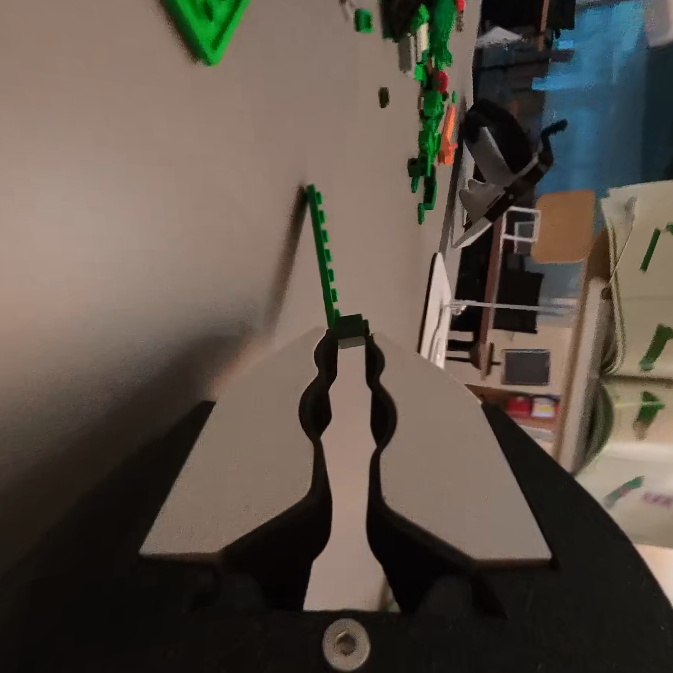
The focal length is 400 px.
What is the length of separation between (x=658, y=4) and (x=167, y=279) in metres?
0.17

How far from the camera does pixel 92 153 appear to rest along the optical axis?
0.09 m

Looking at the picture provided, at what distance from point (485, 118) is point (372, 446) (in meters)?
0.43

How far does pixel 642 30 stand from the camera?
4362 millimetres

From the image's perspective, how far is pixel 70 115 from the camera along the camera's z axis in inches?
3.17

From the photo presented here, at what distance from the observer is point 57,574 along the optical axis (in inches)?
2.33

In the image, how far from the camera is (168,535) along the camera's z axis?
0.06 meters

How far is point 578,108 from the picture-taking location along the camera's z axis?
440.1 cm

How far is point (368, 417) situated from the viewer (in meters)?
0.27

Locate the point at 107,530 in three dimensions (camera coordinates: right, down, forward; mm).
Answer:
(-37, 32, 65)

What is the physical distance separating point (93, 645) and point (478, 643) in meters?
0.05

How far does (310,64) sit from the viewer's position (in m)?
0.16

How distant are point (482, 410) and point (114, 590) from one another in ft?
0.25

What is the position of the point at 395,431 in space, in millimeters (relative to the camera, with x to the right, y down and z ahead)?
(13, 21, 85)

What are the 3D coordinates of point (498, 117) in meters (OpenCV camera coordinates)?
(0.194, -0.256, 0.496)

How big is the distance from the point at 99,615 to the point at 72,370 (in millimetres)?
47

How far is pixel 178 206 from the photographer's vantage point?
0.11 meters
